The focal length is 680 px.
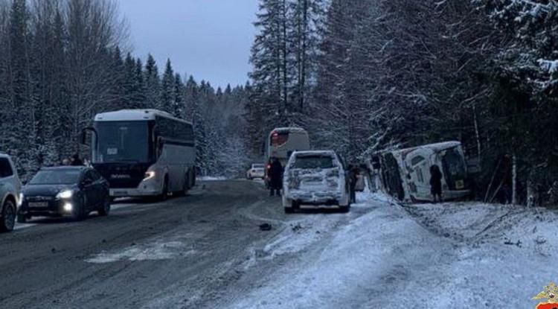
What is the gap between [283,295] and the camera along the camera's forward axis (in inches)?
297

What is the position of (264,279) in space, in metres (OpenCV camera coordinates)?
(-0.19, 1.66, 8.99)

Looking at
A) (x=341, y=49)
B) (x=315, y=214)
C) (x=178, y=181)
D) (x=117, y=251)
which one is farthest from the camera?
(x=341, y=49)

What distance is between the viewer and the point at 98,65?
169 feet

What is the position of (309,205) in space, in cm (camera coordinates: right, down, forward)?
(98, 160, 2147)

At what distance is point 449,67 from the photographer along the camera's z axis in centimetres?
2720

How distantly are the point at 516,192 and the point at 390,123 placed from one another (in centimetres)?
1016

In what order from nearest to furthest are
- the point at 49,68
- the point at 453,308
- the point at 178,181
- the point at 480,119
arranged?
the point at 453,308, the point at 480,119, the point at 178,181, the point at 49,68

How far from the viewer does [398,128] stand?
3591 centimetres

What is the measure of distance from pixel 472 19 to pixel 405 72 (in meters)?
7.35

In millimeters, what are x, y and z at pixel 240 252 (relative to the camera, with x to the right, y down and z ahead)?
(-675, 1729, 11945)

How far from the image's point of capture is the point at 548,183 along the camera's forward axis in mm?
22266

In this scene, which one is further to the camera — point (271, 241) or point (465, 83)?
point (465, 83)

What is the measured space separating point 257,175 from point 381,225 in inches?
2369

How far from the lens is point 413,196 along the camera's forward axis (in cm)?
2759

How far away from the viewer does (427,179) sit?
2631 centimetres

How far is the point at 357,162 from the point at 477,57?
17784mm

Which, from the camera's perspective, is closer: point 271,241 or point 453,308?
point 453,308

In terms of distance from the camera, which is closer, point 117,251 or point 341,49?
point 117,251

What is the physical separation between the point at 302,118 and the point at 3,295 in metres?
50.3

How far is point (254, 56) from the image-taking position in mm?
63281

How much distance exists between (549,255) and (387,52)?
913 inches

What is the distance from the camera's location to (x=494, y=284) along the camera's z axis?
7547 mm
